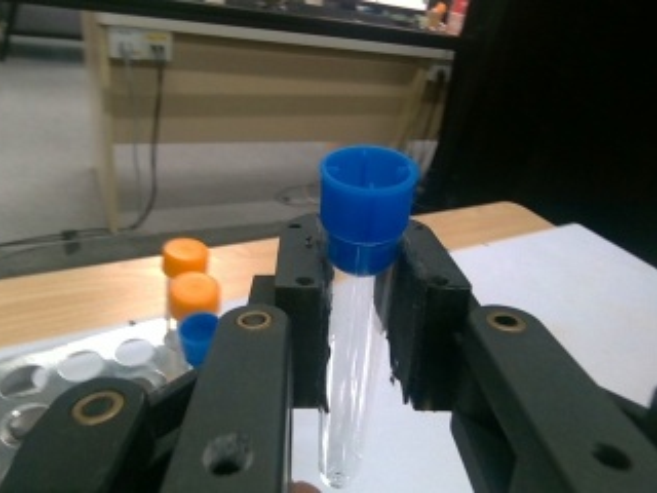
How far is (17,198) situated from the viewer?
5.324 feet

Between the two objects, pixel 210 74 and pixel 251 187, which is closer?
pixel 210 74

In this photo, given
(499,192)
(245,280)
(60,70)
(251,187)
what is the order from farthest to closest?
(60,70)
(251,187)
(499,192)
(245,280)

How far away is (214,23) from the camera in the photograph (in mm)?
1253

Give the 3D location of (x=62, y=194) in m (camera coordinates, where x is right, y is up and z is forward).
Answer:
(-1.051, 0.207, 1.700)

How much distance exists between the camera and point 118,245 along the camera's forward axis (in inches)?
58.49

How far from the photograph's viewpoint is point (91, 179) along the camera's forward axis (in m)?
1.832

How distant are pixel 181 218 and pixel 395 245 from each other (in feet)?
5.620

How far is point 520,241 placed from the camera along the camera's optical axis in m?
0.563

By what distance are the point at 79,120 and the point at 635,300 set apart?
2.611m

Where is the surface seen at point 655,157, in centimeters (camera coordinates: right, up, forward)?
(77.2, 21.1, 108.6)

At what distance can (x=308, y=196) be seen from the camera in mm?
2065

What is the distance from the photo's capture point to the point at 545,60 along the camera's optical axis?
1.305m

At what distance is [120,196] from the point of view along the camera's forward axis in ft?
5.175

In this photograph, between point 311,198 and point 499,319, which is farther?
point 311,198

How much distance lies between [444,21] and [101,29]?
119.4 cm

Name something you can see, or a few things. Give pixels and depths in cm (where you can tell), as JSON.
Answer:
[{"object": "blue cap", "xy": [368, 206], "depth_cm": 8.4}, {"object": "metal rack", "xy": [56, 387]}]

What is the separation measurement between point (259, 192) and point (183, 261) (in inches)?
72.38
